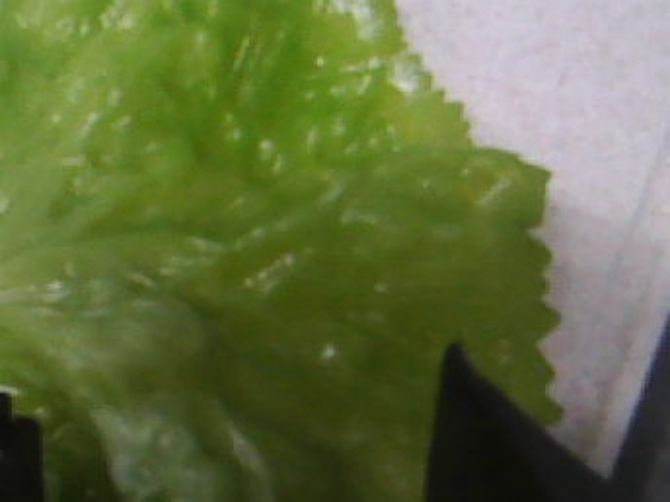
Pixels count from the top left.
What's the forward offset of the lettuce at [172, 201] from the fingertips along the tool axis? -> 0.025 metres
